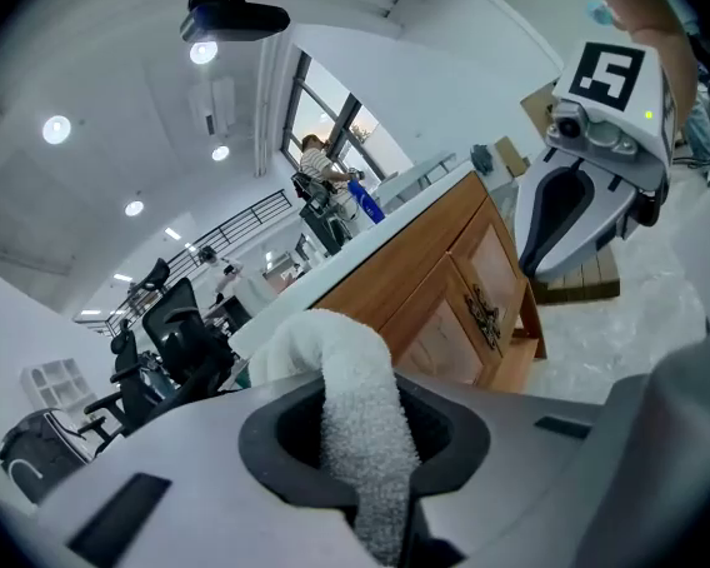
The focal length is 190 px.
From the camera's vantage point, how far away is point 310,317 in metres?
0.102

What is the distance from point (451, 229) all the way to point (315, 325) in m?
0.300

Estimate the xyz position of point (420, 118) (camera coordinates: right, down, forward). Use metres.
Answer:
(0.905, -2.290, 2.005)

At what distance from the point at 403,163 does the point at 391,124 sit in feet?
2.523

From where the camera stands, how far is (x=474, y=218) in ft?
1.112

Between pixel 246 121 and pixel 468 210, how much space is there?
6.475 metres

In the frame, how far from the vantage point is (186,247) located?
4694 millimetres

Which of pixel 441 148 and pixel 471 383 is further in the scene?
pixel 441 148

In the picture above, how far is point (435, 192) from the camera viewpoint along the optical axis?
0.304 metres

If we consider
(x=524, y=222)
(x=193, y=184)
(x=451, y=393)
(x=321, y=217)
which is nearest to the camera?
(x=451, y=393)

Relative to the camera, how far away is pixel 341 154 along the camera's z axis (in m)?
3.921

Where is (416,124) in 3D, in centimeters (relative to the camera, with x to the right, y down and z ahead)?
(87.5, -226.0, 210.6)

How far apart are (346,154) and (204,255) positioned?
3616 mm

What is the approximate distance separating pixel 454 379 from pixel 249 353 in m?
0.298

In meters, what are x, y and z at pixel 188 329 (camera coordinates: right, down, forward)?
(-1.006, 0.285, 0.918)

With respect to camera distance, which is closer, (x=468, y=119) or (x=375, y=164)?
(x=468, y=119)

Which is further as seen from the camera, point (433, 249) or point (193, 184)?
point (193, 184)

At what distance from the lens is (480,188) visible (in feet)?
1.231

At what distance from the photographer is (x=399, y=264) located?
0.240m

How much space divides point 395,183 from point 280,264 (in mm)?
4777

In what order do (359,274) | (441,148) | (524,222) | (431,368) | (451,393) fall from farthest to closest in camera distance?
(441,148) → (431,368) → (359,274) → (524,222) → (451,393)

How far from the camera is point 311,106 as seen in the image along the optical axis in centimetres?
337.7

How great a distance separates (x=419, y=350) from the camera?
247 millimetres
